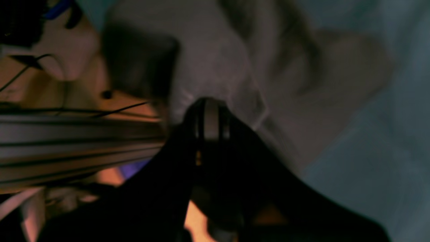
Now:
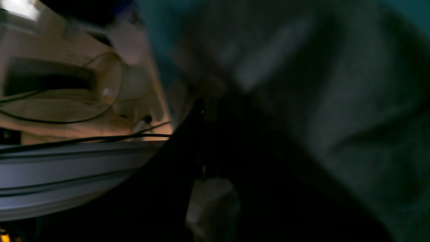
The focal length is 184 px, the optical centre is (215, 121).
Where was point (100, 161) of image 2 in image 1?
[72, 129]
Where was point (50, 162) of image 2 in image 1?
[22, 126]
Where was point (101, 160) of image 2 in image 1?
[73, 128]
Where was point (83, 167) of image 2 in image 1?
[56, 132]
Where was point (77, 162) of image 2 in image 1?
[49, 128]
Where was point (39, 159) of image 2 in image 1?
[10, 123]
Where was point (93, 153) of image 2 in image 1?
[63, 121]
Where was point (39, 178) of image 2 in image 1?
[13, 139]
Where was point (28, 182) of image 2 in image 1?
[3, 141]
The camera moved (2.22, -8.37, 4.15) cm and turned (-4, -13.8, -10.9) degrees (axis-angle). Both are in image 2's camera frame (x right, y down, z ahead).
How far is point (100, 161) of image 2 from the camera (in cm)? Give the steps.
In image 1: (72, 129)
Lens distortion: small
Corrected for the turn = (72, 129) rotated by (4, 13.8, 10.9) degrees = (134, 96)
Shift in y = 96 − 161 = -65 px
Pixels from centre = 96 − 121 = -25 px
Depth = (focal length × move down − pixels from centre × move ahead) ÷ shift = (184 × (-8.37) − (-25) × 4.15) ÷ (-65) = (-1540.08 − (-103.75)) ÷ (-65) = -1436.33 ÷ (-65) = 22.1 cm
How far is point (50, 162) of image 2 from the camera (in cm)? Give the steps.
In image 1: (22, 126)
Lens distortion: small
Corrected for the turn = (22, 126) rotated by (4, 13.8, 10.9) degrees = (100, 87)
Shift in y = 87 − 162 = -75 px
Pixels from centre = 87 − 121 = -34 px
Depth = (focal length × move down − pixels from centre × move ahead) ÷ shift = (184 × (-8.37) − (-34) × 4.15) ÷ (-75) = (-1540.08 − (-141.1)) ÷ (-75) = -1398.98 ÷ (-75) = 18.7 cm
